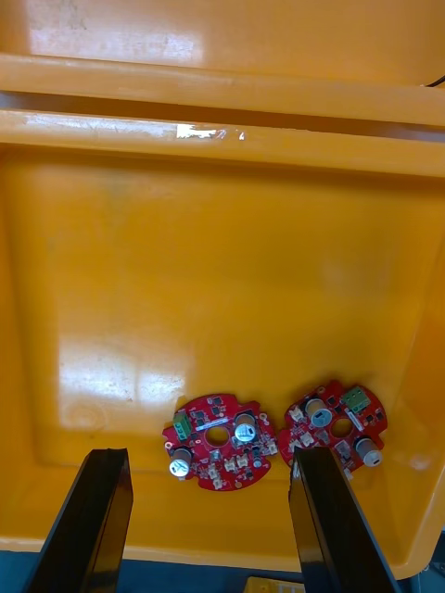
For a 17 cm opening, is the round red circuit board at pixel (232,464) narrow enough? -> Yes
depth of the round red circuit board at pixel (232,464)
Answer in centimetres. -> Approximately 30.2 cm
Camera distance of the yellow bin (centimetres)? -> Approximately 24.2 cm
